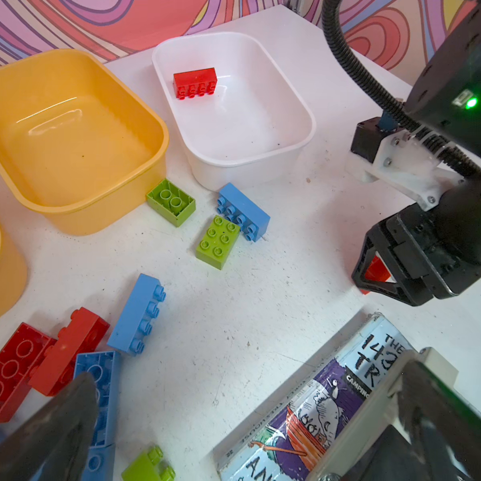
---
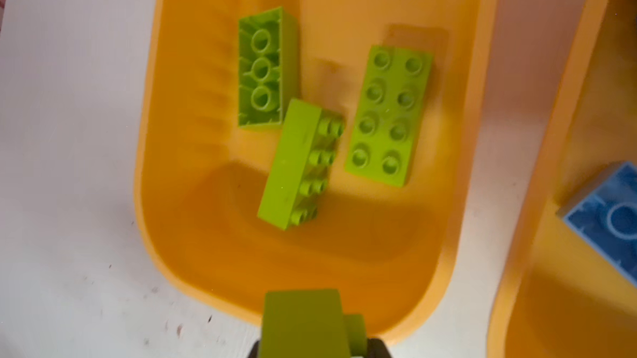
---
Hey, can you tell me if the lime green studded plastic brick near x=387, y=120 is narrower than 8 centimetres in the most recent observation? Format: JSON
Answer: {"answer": true}
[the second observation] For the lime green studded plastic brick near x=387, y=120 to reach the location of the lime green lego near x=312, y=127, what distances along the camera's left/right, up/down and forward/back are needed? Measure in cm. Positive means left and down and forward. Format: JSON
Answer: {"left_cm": 3.8, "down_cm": 0.3, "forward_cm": 0.4}
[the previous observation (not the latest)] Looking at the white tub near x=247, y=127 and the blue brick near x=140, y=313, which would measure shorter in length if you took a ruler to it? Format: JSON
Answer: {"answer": "blue brick"}
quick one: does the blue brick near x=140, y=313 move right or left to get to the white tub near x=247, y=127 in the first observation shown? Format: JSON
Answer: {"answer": "right"}
